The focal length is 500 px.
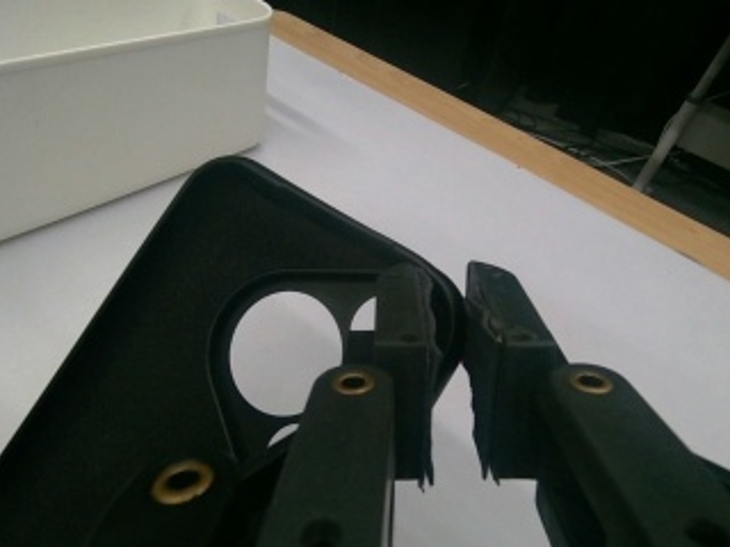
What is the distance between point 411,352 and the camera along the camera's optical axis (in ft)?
0.248

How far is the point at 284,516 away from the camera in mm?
48

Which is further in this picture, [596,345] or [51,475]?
[596,345]

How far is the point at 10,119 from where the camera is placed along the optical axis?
23.9 centimetres

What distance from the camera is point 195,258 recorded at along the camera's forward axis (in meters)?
0.098

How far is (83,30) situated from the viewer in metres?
0.331

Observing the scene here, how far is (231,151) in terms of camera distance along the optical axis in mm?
357

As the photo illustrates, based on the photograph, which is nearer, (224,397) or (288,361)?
(224,397)

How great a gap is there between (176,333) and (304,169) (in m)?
0.282

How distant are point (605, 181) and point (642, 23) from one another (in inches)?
62.92

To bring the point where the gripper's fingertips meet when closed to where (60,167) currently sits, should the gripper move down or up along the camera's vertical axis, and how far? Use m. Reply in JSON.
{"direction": "up", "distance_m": 0.062}

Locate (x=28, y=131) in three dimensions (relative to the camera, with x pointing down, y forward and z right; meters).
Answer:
(-0.068, 0.248, -0.160)

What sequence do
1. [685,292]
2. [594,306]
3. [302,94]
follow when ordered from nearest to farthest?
[594,306]
[685,292]
[302,94]

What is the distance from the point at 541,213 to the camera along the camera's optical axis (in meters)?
0.367

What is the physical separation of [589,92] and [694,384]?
6.295 feet

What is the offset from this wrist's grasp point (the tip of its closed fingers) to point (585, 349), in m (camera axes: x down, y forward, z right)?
(0.038, 0.168, 0.111)

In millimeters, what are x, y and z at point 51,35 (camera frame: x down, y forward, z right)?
(-149, 323, -195)

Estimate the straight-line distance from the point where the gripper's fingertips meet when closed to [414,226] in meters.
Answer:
0.228

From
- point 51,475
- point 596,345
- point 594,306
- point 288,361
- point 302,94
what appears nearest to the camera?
point 51,475

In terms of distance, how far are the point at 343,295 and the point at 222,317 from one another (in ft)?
0.077

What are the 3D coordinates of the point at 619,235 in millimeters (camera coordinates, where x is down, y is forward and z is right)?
(-28, 361, 192)

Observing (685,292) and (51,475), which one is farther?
(685,292)

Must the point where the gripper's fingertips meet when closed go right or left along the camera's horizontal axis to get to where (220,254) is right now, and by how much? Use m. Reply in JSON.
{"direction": "left", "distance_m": 0.045}

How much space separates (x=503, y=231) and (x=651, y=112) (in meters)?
1.861

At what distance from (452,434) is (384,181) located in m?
0.200

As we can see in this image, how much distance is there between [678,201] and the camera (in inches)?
66.84

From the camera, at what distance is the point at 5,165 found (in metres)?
0.251
